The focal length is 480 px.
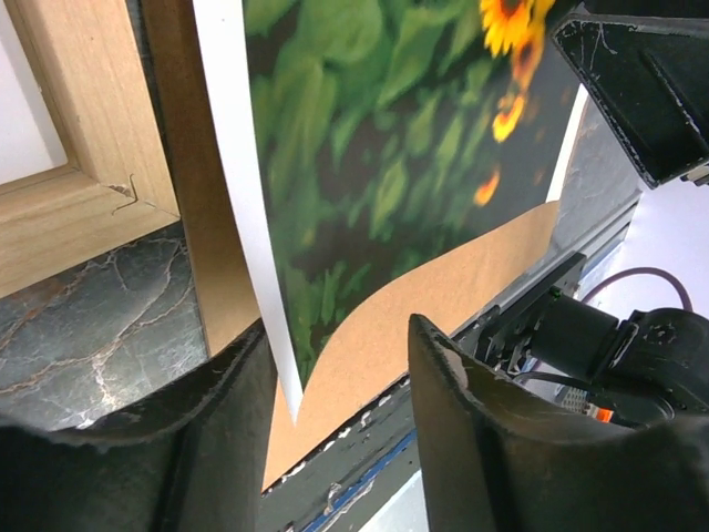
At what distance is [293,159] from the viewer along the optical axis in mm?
151

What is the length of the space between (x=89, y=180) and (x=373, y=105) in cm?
10.2

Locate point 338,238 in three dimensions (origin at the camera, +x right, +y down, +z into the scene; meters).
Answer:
(-0.006, -0.010, 0.184)

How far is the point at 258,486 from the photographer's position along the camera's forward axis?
0.362 ft

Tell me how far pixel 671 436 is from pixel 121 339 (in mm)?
132

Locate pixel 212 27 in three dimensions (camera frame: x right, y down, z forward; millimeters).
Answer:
(-34, -58, 115)

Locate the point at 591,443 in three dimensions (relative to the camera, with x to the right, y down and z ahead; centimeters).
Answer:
(2.1, 1.5, 4.2)

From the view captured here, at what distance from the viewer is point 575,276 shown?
48.5 centimetres

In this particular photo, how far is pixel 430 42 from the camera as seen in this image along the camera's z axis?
17.9 cm

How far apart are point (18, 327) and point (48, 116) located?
0.05 meters

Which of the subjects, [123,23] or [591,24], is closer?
[123,23]

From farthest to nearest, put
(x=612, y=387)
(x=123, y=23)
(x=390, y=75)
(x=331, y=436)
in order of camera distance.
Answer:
1. (x=612, y=387)
2. (x=331, y=436)
3. (x=390, y=75)
4. (x=123, y=23)

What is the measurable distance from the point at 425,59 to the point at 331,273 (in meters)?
0.09

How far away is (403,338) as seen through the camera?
263 millimetres

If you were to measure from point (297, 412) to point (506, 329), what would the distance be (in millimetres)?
220

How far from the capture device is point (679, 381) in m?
0.33

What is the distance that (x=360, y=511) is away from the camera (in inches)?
12.42

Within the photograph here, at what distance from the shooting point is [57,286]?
11.4cm

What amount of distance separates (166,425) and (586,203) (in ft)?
1.47

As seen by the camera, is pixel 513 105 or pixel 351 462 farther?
pixel 351 462

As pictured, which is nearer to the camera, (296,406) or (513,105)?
(296,406)

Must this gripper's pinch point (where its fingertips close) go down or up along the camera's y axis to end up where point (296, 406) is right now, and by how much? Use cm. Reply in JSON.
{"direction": "down", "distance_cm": 4.2}

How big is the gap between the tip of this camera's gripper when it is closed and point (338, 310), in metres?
0.06

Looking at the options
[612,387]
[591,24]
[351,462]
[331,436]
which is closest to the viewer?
[591,24]

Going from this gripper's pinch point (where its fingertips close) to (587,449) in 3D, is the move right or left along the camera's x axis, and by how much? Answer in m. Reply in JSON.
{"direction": "right", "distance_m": 0.024}

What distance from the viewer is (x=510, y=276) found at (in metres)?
0.35

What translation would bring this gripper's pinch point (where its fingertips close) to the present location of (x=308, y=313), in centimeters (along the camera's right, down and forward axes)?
(-1.4, 0.0, 4.0)
